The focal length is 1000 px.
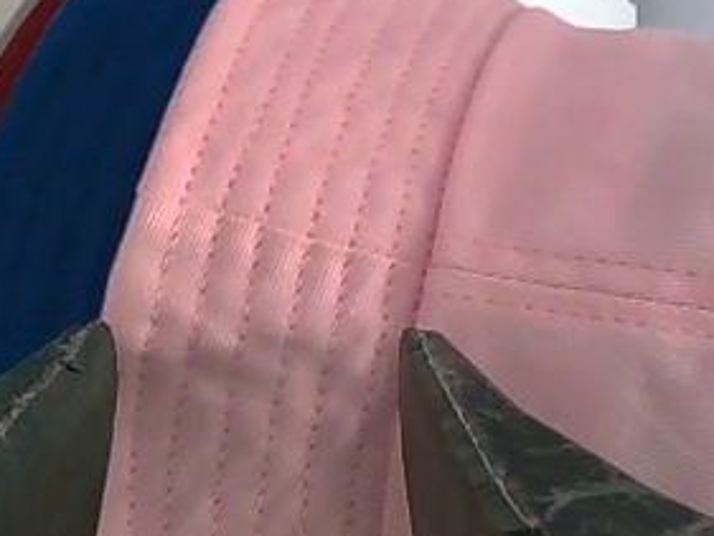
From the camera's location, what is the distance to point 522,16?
0.205 m

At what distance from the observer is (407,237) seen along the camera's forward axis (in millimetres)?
167

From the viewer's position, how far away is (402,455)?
0.494 ft

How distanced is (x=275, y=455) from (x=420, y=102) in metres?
0.067

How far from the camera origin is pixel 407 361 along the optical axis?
0.452ft

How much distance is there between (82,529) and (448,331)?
0.208ft

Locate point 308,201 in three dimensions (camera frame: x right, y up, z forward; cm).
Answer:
(-0.8, 1.1, 16.7)

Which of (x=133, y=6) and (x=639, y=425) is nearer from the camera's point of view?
(x=639, y=425)

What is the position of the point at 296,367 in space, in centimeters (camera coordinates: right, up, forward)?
(-1.0, -1.6, 16.1)

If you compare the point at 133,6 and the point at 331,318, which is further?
the point at 133,6

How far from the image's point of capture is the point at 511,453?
0.095 meters

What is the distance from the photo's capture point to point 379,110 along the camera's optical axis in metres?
0.177

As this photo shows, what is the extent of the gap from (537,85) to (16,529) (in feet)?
0.411

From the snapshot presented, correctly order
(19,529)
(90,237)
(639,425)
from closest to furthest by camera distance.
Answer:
(19,529) < (639,425) < (90,237)

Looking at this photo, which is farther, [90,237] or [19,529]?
[90,237]

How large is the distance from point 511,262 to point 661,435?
0.112 feet

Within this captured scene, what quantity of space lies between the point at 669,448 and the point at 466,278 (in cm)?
3.9

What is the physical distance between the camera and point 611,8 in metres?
0.862

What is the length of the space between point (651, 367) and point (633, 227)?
0.075ft

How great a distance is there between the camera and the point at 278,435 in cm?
16.1

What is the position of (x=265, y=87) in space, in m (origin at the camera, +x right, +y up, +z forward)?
(-0.016, 0.031, 0.172)

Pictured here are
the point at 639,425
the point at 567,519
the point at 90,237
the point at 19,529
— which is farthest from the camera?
the point at 90,237

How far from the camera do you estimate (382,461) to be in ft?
0.528
